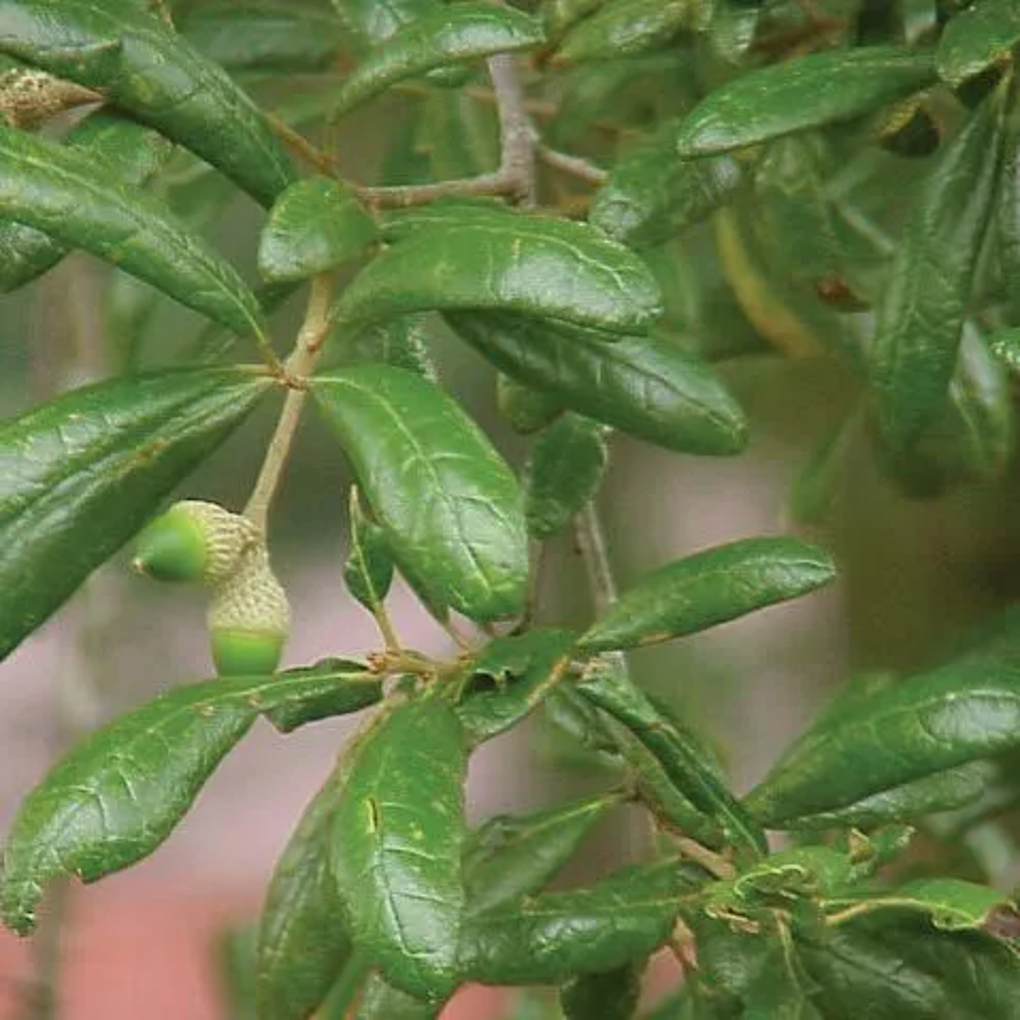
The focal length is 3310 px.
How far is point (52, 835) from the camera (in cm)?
42.7
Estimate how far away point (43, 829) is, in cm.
42.8
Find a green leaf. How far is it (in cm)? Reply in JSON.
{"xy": [933, 284], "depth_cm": 50.5}
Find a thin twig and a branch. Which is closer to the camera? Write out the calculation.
Thin twig: pixel (292, 399), depth ≈ 45.5 cm
Branch: pixel (514, 128), depth ≈ 53.9 cm
Compare the depths: 45.5 < 53.9
Closer: thin twig
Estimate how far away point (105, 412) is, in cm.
45.0
